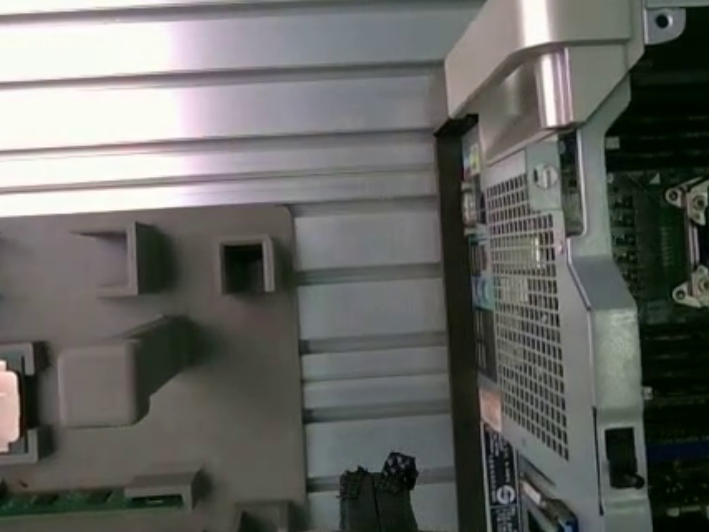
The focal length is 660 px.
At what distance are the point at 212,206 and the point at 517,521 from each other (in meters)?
0.245

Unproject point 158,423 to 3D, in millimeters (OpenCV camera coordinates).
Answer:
(-111, 89, 369)

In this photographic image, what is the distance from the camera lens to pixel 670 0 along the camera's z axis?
0.724 feet

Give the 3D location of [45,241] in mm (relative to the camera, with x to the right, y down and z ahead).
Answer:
(-175, -14, 365)

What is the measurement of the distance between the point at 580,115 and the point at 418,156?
0.170 meters

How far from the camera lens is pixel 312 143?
0.381 meters

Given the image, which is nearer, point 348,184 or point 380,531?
point 380,531

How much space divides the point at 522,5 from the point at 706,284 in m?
0.229

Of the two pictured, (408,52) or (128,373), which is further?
(408,52)

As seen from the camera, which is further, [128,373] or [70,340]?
[70,340]

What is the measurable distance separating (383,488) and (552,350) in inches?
4.59

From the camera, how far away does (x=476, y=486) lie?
372 mm

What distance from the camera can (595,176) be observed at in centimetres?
23.4

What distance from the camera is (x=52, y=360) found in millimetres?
366

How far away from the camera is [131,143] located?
374 mm

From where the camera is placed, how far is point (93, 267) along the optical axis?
36.6cm

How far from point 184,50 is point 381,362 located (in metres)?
0.215

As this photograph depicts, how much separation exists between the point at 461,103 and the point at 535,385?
131 mm

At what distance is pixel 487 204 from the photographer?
1.075 ft

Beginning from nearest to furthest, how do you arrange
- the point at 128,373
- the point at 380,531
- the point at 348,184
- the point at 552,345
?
the point at 380,531
the point at 128,373
the point at 552,345
the point at 348,184

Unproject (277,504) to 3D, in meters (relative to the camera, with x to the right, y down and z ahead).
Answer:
(-0.044, 0.134, 0.372)

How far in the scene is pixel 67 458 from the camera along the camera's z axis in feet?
1.202

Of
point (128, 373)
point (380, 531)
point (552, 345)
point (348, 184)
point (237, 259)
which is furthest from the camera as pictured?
point (348, 184)
